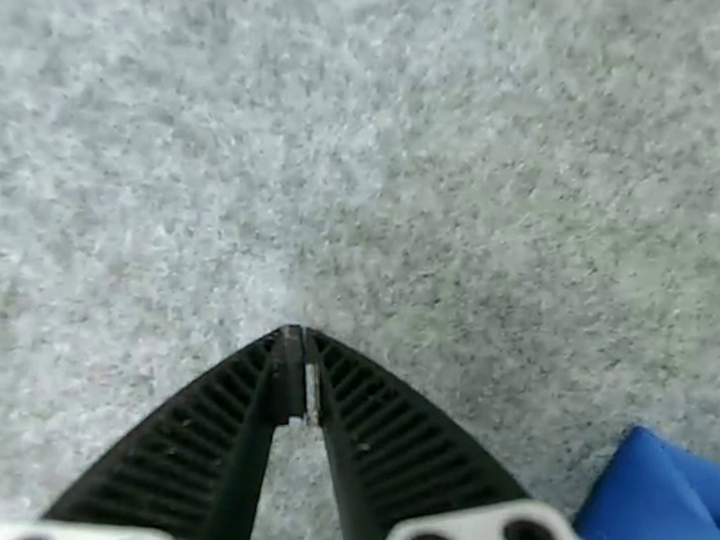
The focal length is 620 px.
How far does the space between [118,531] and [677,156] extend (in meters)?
0.12

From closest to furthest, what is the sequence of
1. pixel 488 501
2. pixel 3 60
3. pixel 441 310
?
pixel 488 501 → pixel 3 60 → pixel 441 310

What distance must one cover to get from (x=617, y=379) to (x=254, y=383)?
8.2 cm

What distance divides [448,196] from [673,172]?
0.05m

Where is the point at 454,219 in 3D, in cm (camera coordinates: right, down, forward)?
(1.9, -1.0, 12.7)

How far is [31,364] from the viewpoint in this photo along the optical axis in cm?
12.5

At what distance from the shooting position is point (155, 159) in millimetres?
116

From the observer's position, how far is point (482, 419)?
142 millimetres

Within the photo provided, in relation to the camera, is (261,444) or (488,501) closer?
(488,501)

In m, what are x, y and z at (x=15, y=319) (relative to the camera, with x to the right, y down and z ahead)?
(-0.069, 0.010, 0.122)

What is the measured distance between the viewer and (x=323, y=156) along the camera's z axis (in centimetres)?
12.0

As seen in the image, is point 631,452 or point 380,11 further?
point 631,452

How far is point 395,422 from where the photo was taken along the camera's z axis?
100 mm

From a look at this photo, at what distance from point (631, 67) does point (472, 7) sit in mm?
34

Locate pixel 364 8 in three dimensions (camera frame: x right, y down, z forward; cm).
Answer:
(0.1, -4.8, 11.2)

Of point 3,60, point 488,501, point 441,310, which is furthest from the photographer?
point 441,310

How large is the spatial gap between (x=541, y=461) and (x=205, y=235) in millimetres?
92

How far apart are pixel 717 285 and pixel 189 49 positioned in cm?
12.0

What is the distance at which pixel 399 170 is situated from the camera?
122 mm

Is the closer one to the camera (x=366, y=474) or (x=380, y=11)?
(x=366, y=474)

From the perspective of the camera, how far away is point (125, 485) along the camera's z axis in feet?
0.28

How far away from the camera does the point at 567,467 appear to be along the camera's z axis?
148 millimetres

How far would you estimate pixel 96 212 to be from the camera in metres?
0.12
